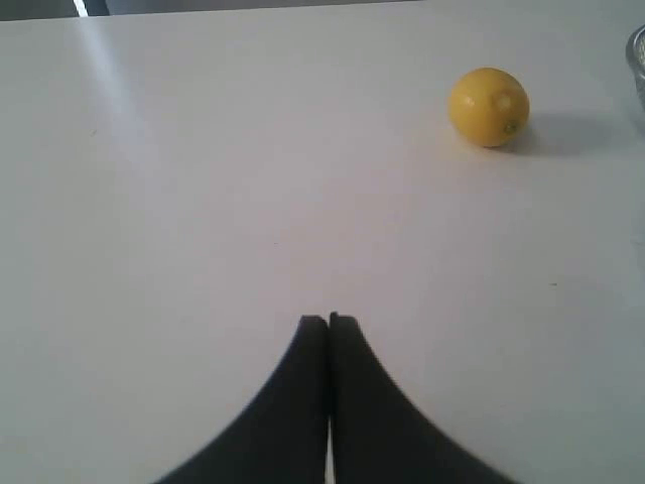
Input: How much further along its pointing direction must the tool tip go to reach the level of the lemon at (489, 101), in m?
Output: 0.280 metres.
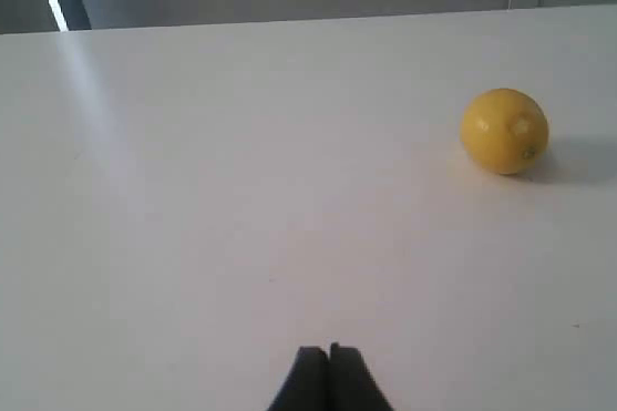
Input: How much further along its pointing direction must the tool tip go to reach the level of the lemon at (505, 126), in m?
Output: 0.280 metres.
